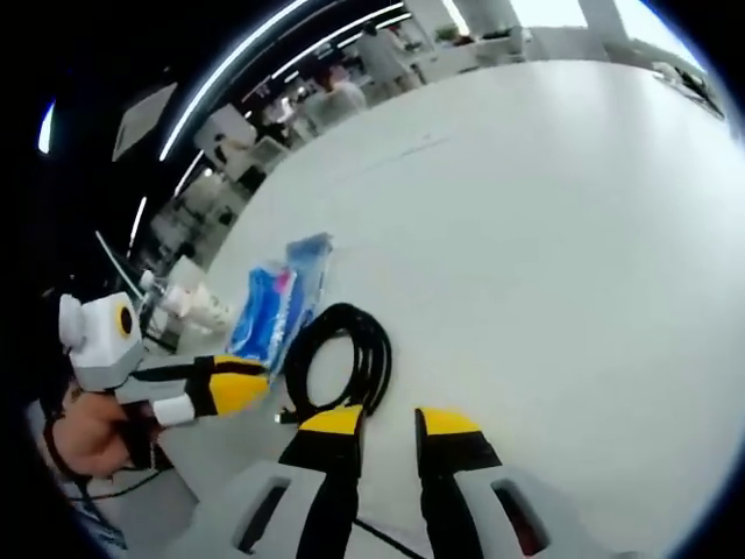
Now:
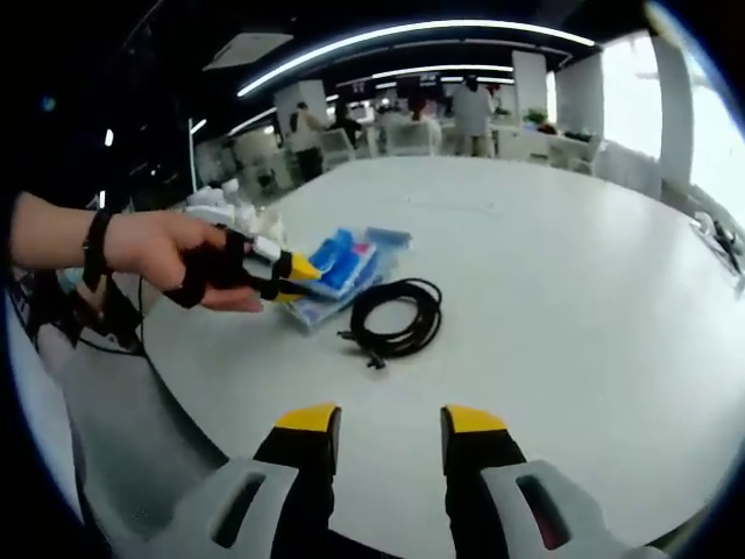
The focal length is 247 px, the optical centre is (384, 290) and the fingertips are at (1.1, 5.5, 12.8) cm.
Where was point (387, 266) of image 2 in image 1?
[314, 287]
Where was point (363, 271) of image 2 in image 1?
[290, 311]
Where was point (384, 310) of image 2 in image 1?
[322, 359]
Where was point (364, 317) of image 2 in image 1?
[302, 382]
